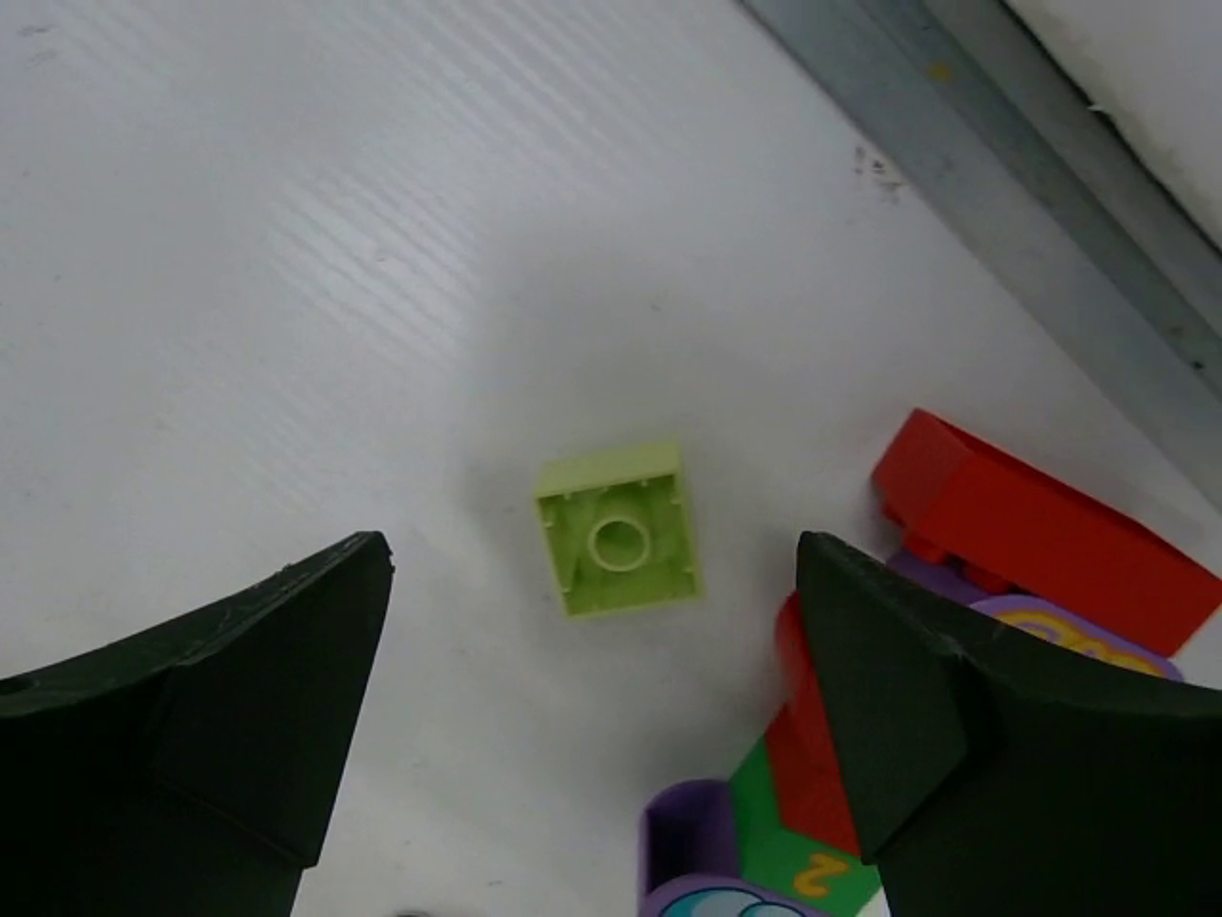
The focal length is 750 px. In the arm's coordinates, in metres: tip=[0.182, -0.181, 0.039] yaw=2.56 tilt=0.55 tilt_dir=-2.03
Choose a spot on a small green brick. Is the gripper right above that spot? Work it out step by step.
Small green brick: at (613, 507)
Where the gripper would land: (592, 529)
Gap right in the picture ≈ 0.005 m
Gap up in the picture ≈ 0.005 m
Picture right, in the arm's axes = (cos(yaw), sin(yaw)) = (cos(2.56), sin(2.56)) = (-0.836, 0.549)
Picture up, in the arm's axes = (-sin(yaw), cos(yaw)) = (-0.549, -0.836)
Move = gap right · picture right + gap up · picture up = 0.005 · (-0.836, 0.549) + 0.005 · (-0.549, -0.836) = (-0.007, -0.001) m
New position = tip + move = (0.182, -0.181) + (-0.007, -0.001) = (0.175, -0.182) m
Length of the move = √((-0.007)² + (-0.001)²) = 0.007 m
Lined up (within 0.02 m)? 0.007 < 0.02, so yes
